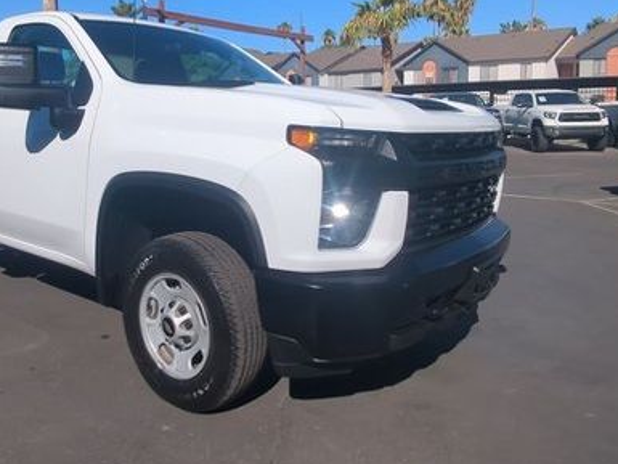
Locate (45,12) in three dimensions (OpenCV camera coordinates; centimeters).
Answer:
(-176, -147, 443)

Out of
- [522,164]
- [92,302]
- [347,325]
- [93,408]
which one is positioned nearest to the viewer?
[347,325]

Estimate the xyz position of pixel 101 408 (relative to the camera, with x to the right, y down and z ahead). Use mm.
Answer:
(-1049, 890, 3521)

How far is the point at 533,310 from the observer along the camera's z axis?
4.80m

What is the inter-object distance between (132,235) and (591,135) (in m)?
19.5

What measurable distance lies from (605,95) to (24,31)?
3716 cm

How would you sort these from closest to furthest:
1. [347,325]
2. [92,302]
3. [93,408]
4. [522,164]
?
1. [347,325]
2. [93,408]
3. [92,302]
4. [522,164]

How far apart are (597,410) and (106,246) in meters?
2.47

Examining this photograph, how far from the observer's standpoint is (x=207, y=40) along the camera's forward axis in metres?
4.73

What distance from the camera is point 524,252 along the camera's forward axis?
6.82 meters

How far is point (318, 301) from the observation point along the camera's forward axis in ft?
9.37

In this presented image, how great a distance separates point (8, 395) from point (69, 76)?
1929mm

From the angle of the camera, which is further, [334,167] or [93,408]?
[93,408]

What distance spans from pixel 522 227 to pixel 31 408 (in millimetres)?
6224

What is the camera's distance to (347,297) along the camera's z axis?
2855 millimetres

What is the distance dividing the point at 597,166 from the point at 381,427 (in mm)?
14936

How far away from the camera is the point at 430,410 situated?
11.8ft

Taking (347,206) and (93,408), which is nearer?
(347,206)

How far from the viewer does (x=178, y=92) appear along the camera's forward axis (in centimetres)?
342

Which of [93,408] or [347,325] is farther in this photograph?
[93,408]

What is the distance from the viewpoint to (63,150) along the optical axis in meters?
3.88

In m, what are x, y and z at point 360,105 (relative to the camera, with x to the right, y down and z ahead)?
(0.24, -0.59, 3.19)

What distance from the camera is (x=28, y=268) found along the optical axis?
6.04 meters
